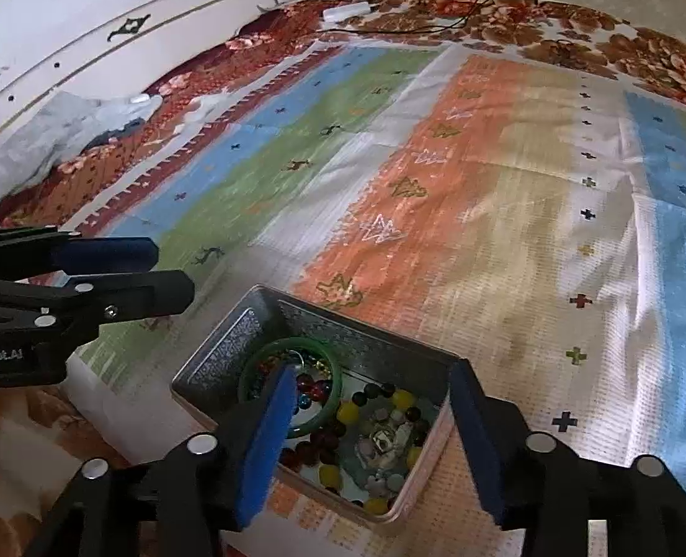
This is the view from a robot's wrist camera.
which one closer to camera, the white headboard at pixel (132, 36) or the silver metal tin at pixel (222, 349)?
The silver metal tin, I think.
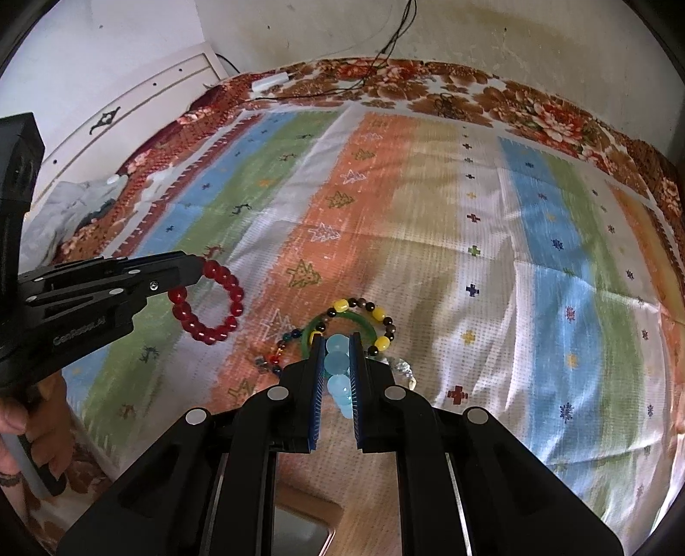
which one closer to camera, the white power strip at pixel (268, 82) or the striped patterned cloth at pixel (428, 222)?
The striped patterned cloth, I think.
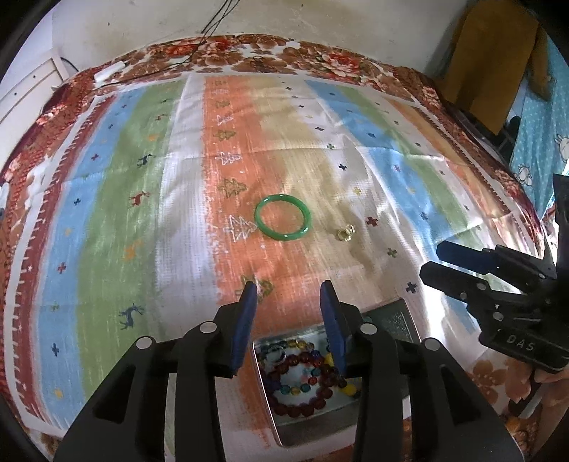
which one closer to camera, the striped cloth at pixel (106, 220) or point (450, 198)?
The striped cloth at pixel (106, 220), I think.
